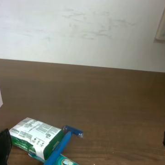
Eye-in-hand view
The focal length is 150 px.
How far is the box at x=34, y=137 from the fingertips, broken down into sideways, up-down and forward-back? left 7.9 centimeters, then down 11.6 centimeters, then forward 11.4 centimeters
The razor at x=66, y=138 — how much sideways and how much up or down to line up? left 2.9 centimeters, then down 13.3 centimeters
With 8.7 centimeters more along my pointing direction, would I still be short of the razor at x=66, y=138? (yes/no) yes
